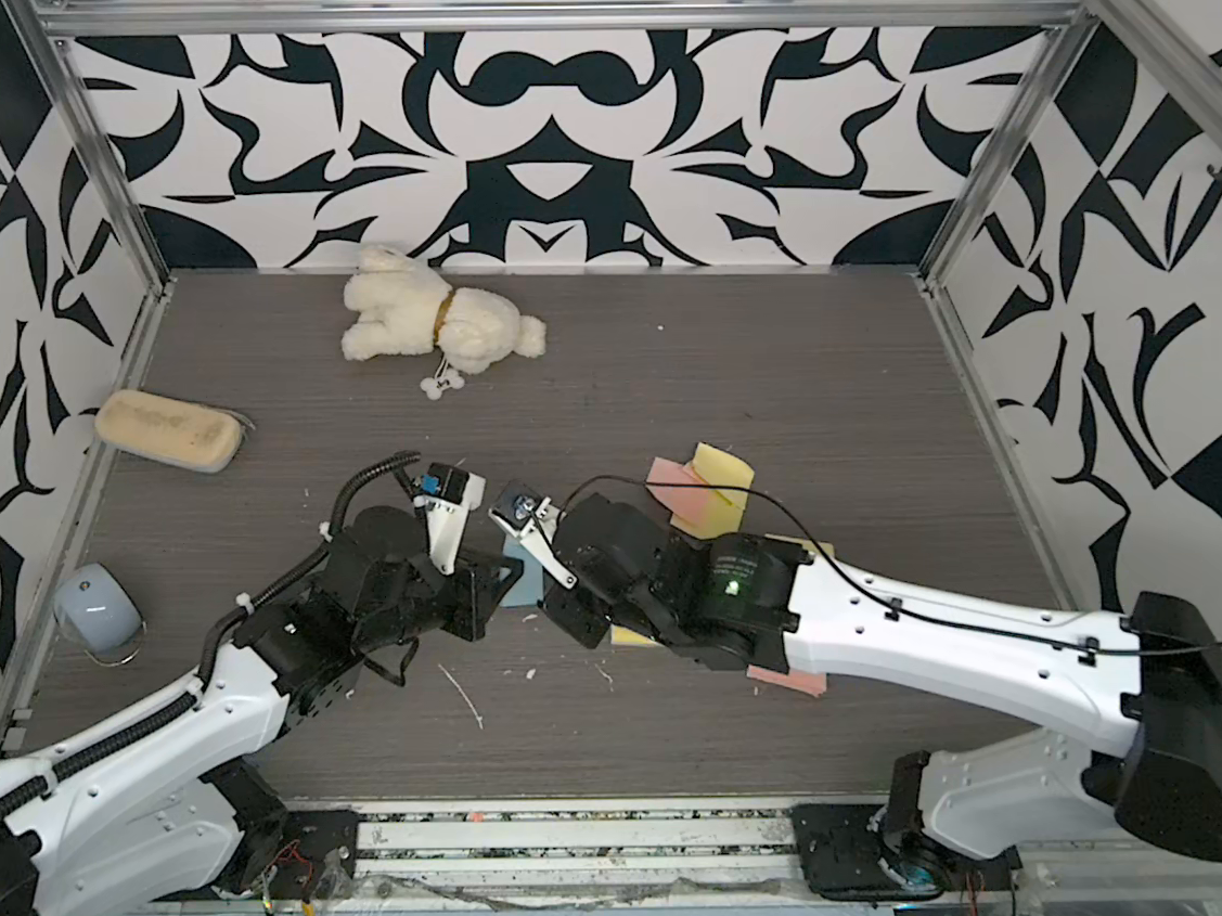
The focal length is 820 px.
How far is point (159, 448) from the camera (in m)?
1.006
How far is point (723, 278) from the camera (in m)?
1.234
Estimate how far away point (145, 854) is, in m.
0.555
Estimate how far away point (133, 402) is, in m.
1.016
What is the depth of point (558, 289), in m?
1.227
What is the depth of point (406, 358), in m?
1.091
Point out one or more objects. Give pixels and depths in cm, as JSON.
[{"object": "beige oval sponge", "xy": [154, 426], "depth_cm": 99.7}, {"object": "cream plush teddy bear", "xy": [394, 299], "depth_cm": 105.4}]
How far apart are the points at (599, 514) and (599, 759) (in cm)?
37.5
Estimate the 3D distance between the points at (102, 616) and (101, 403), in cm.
30.3
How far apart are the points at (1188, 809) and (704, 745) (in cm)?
46.3
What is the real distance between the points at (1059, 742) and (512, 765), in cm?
49.8
